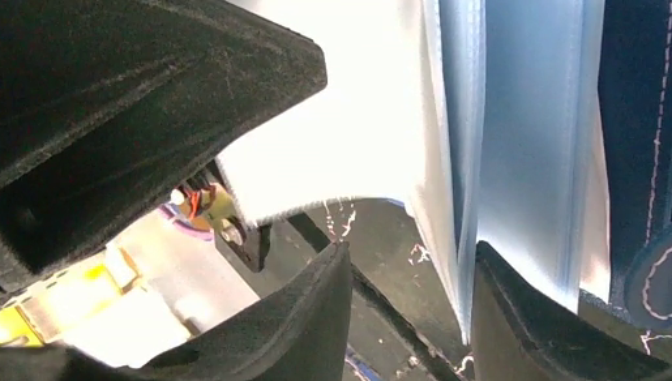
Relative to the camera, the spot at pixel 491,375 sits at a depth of 0.099 m.
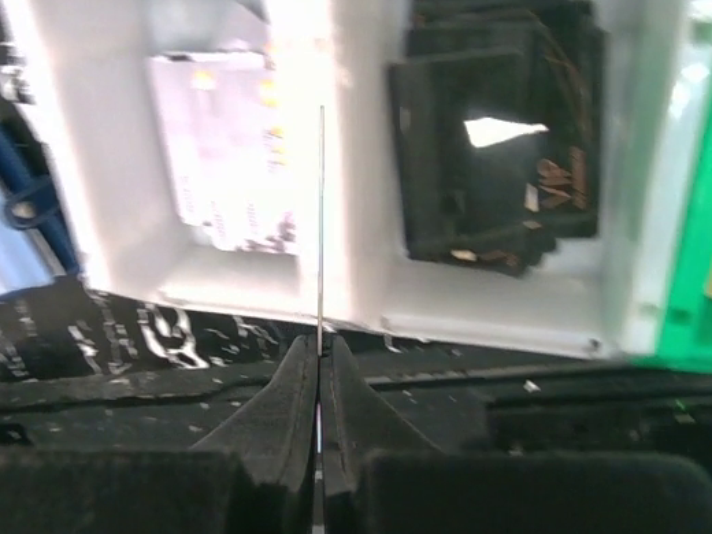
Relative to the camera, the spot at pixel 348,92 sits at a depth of 0.207 m.
